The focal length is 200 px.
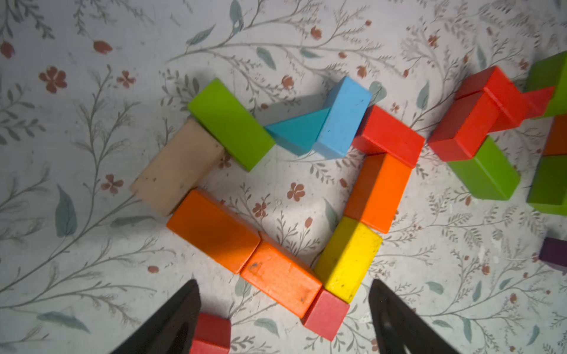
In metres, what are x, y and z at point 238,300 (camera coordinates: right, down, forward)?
(-0.038, 0.099, 0.169)

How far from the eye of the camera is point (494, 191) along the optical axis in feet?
0.663

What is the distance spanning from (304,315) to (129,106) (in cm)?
20.3

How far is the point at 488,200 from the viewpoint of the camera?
232 mm

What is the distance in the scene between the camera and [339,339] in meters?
0.190

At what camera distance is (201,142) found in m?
0.137

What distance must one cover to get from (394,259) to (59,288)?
0.927ft

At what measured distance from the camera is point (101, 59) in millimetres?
148

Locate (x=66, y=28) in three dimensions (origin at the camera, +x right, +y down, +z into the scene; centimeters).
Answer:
(-15.8, -10.1, 14.4)

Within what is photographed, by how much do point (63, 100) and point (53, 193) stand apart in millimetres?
63

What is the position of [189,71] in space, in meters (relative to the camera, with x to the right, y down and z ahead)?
(-0.076, -0.081, 0.162)

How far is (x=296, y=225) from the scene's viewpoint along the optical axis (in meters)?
0.180

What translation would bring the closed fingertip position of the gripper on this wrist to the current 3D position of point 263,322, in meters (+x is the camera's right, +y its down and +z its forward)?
(-0.018, 0.070, 0.078)

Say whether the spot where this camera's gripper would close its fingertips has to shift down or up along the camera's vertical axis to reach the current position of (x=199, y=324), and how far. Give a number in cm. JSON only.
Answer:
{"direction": "down", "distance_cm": 5.3}

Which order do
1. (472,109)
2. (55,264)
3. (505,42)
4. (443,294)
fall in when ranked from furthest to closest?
(505,42) > (443,294) > (472,109) > (55,264)

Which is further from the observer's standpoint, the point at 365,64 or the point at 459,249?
the point at 459,249

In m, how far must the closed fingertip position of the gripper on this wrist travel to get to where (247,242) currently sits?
0.054

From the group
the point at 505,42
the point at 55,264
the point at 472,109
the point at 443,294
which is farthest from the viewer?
the point at 505,42

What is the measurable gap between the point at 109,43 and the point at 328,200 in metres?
0.212

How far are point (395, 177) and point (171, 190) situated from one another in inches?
6.88

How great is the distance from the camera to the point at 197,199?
13.5 centimetres

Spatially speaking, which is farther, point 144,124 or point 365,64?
point 365,64

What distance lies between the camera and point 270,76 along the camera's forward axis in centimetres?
17.6

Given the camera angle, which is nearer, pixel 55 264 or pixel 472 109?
pixel 55 264

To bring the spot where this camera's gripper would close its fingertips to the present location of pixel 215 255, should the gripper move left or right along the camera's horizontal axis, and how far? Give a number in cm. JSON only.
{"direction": "left", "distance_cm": 4.7}

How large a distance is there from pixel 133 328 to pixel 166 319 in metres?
0.127

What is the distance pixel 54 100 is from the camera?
0.466 feet
